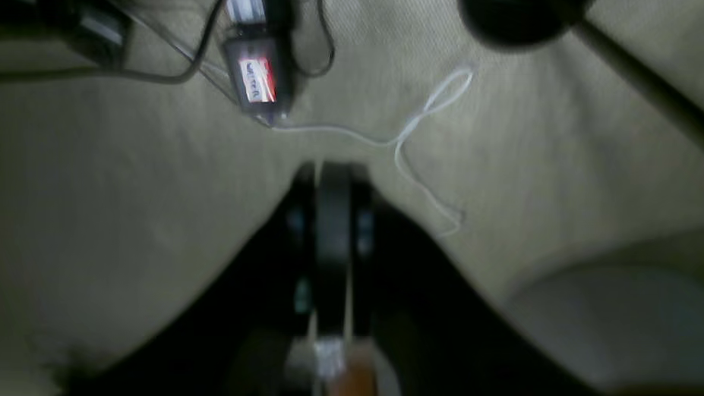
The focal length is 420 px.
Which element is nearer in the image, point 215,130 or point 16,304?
point 215,130

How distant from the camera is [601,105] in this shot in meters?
0.283

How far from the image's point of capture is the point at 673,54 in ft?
0.849

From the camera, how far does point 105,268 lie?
376mm

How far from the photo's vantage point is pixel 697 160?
30.0 centimetres

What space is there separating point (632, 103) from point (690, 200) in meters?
0.104

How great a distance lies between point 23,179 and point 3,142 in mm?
33

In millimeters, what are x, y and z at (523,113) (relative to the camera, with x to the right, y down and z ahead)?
(116, -57, 290)

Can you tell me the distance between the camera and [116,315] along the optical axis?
1.360ft

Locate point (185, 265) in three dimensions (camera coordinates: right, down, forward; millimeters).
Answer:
(-151, 61, 371)

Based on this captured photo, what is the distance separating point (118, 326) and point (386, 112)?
358mm

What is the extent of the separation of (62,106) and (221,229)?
143 millimetres

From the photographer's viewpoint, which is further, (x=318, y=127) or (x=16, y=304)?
(x=16, y=304)

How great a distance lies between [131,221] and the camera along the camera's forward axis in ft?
1.133

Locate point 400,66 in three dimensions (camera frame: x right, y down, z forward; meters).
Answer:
(0.031, -0.086, 0.278)

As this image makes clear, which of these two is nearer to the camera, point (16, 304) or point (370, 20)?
point (370, 20)

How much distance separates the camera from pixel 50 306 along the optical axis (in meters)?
0.410

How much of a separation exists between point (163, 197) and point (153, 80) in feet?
0.316

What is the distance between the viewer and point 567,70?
0.890 feet

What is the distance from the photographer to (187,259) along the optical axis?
367 millimetres

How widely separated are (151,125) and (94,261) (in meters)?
0.161
